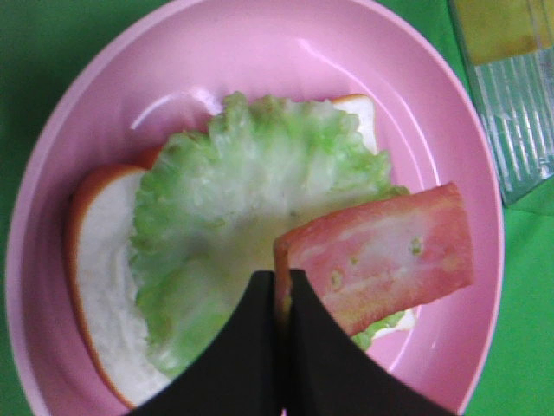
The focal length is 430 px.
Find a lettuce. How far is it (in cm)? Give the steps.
Pixel: (275, 164)
Edges: (137, 284), (348, 114)
Apparent size = √((348 − 137)² + (284 − 114)²) = 271 px
Physical size ≈ 10.2 cm
Distance from the camera = focal length × physical size / apparent size = 430 × 10.2 / 271 = 16.2 cm
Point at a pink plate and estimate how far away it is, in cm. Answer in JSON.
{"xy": [152, 86], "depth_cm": 14.7}
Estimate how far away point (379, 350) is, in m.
0.21
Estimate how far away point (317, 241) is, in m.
0.13
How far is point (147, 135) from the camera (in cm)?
14.9
